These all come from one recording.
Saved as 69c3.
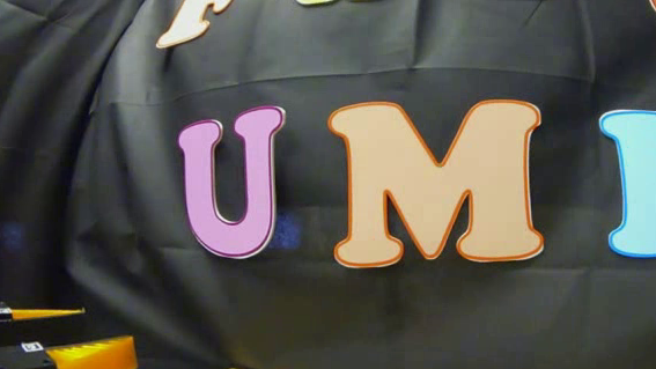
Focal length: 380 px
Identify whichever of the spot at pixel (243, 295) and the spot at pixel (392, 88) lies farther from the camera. spot at pixel (243, 295)
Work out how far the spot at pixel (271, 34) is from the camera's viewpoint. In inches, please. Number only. 26.5
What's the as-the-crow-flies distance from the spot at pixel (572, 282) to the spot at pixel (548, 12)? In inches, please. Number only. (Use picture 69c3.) 20.2
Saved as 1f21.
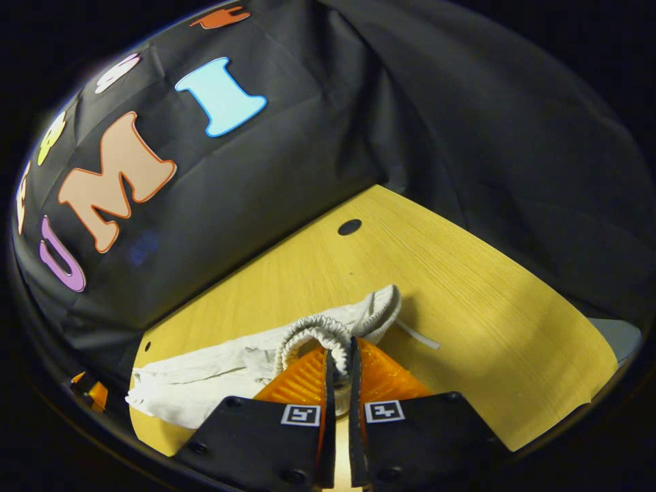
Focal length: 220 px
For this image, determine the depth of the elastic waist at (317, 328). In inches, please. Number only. 5.4
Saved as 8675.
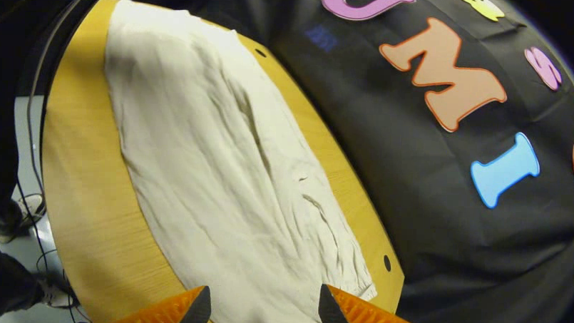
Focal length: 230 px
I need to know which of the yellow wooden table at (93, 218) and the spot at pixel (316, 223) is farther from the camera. spot at pixel (316, 223)
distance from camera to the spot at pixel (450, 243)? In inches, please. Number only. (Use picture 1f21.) 10.9
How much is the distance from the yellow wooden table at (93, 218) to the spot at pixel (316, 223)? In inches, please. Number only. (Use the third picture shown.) 12.3
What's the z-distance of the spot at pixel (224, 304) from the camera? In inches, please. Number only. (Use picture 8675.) 6.0
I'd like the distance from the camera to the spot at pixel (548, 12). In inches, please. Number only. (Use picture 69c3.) 19.2
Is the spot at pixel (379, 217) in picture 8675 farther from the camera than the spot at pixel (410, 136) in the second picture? yes
